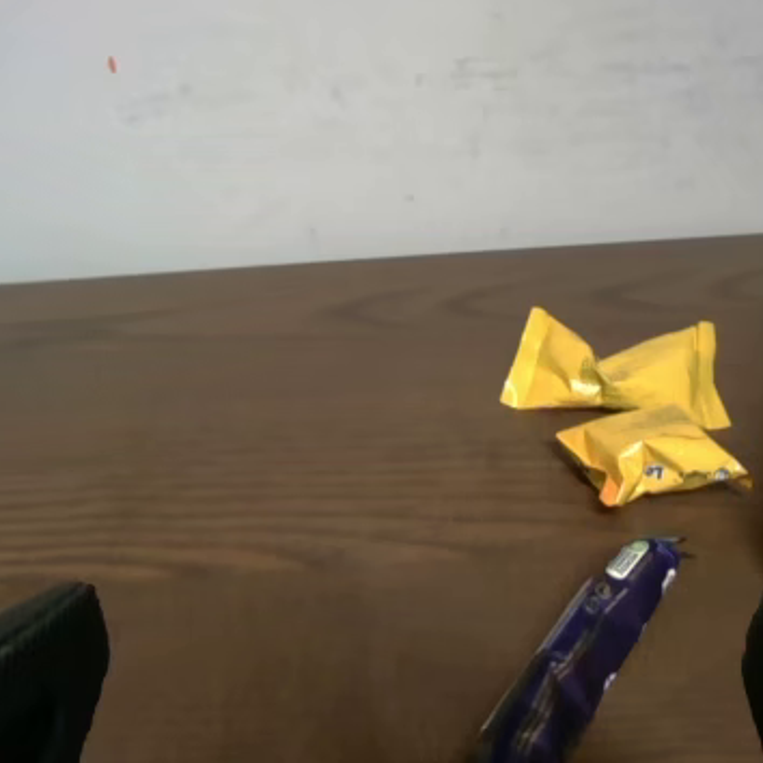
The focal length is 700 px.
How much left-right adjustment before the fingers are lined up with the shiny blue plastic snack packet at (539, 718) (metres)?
0.038 to the right
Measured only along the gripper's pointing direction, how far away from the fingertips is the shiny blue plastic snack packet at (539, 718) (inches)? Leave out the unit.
3.0
